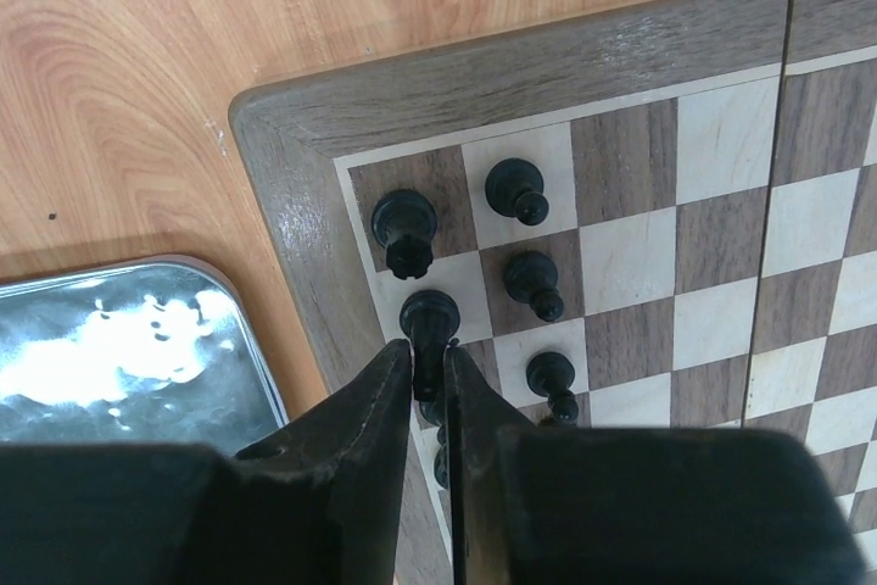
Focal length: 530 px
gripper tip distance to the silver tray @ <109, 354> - 10.8 cm
